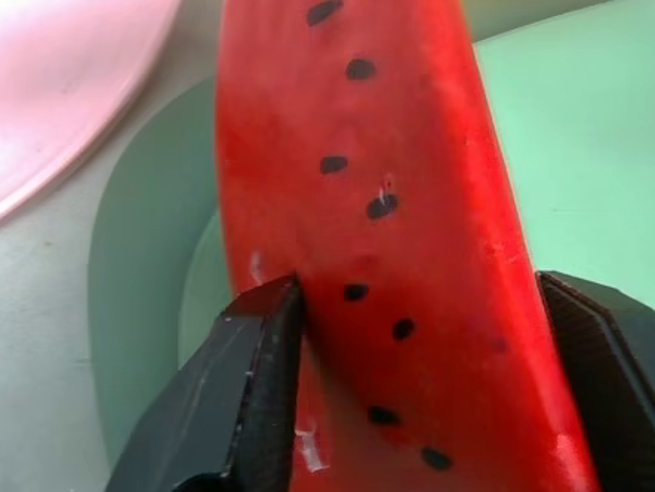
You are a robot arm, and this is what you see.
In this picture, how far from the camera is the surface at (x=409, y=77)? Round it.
It's 0.07 m away.
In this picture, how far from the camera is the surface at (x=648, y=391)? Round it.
It's 0.06 m away.
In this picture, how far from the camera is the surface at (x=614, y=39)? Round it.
It's 0.17 m away.
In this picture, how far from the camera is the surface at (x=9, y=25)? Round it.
It's 0.15 m away.
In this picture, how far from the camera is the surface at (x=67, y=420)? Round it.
It's 0.12 m away.
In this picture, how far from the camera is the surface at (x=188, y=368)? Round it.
It's 0.07 m away.
